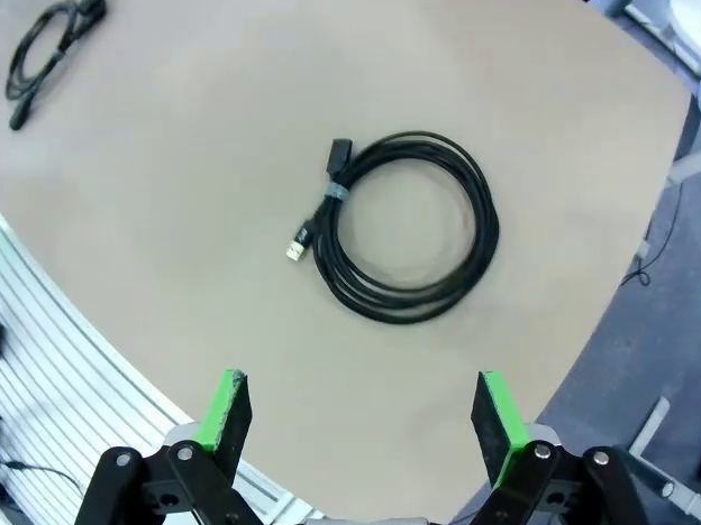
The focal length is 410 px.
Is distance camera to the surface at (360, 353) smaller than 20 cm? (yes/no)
no
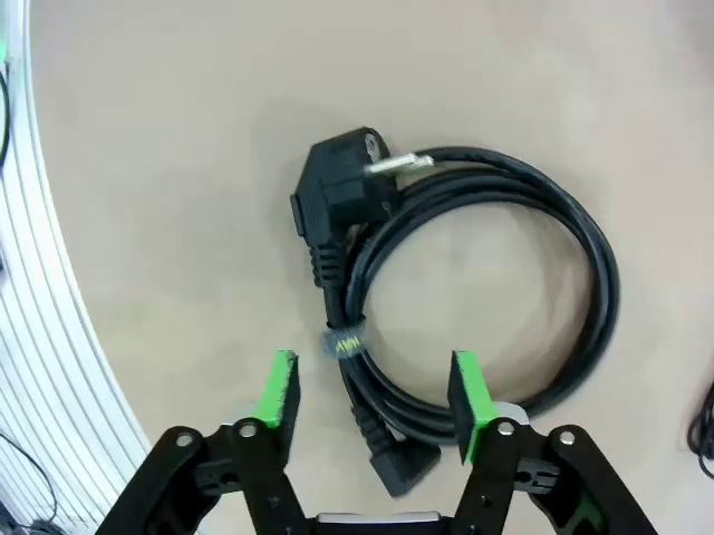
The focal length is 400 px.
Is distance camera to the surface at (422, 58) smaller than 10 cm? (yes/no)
no
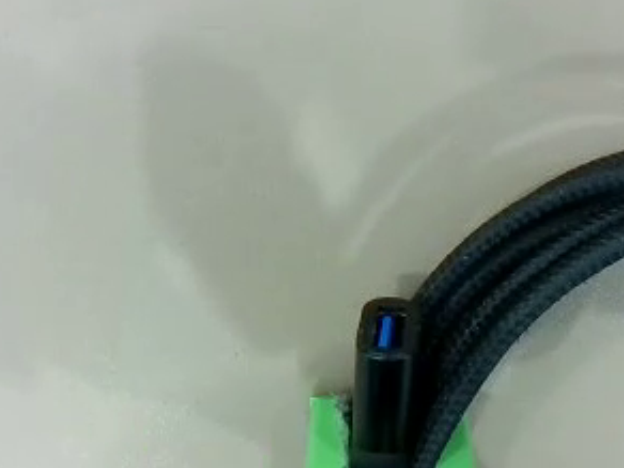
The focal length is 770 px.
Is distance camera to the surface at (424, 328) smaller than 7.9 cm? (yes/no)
no
